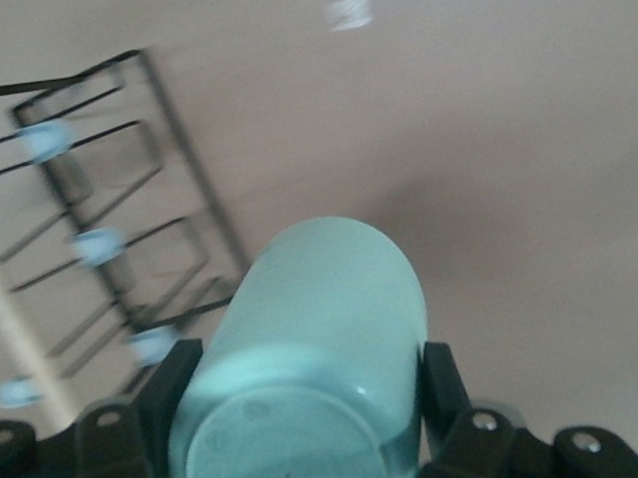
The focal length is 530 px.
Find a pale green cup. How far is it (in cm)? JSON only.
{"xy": [297, 410], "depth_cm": 11.3}
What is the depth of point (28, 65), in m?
0.442
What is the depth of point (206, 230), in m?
0.461
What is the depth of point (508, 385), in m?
0.467
